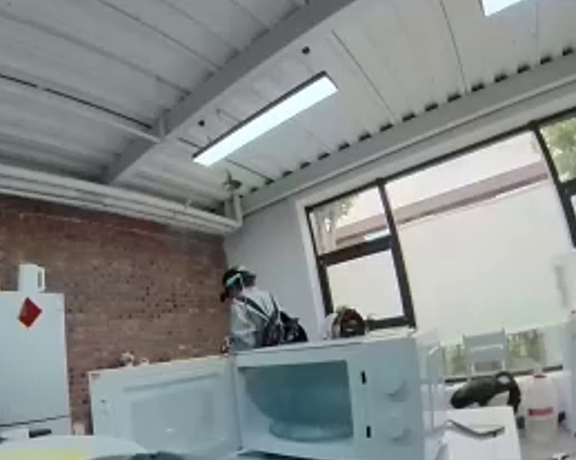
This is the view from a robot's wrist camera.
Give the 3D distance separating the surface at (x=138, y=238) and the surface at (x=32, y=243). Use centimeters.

113.1 cm

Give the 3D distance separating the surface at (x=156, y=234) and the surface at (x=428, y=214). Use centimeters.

272.3 cm

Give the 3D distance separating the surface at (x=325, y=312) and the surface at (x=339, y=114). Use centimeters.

192.5 cm

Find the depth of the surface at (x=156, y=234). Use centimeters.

339.1 cm

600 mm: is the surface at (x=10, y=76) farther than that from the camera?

yes

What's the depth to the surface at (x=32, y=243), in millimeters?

2170 mm

